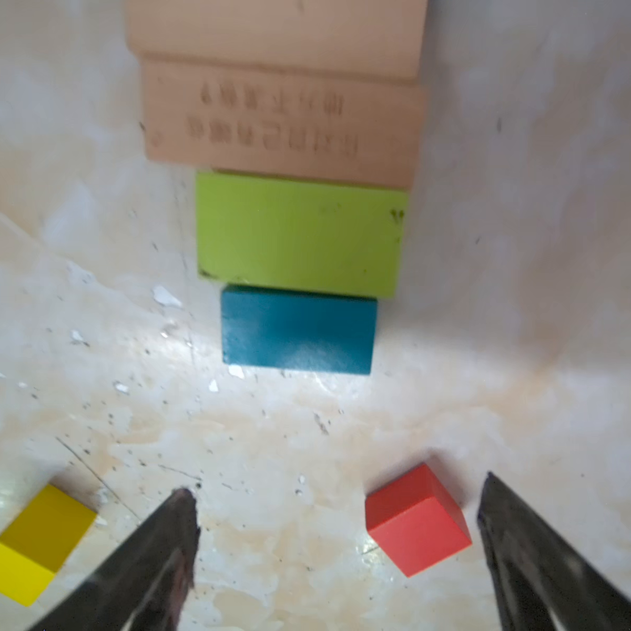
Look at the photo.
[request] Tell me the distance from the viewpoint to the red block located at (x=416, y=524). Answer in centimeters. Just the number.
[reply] 13.6
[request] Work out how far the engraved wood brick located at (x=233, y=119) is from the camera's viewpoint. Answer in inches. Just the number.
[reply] 3.7
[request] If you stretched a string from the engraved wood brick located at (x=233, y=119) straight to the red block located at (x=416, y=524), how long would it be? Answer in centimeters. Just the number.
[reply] 14.4
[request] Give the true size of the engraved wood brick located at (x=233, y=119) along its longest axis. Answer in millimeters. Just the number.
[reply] 75
